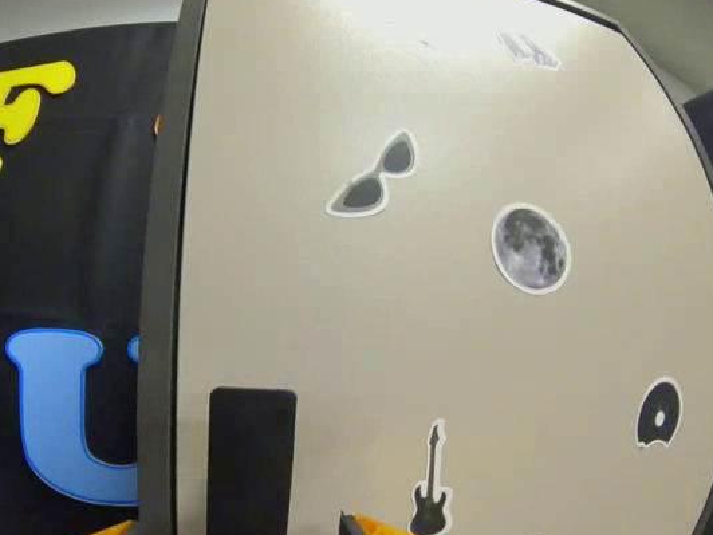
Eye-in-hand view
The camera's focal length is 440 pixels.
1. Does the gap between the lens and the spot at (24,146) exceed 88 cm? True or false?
False.
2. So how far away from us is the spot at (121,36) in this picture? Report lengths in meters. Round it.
Around 0.69 m.
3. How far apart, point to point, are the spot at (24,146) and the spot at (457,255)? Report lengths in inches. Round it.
Around 29 in.
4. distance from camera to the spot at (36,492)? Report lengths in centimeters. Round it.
Around 44 cm.
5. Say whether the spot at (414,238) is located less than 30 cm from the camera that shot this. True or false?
True.
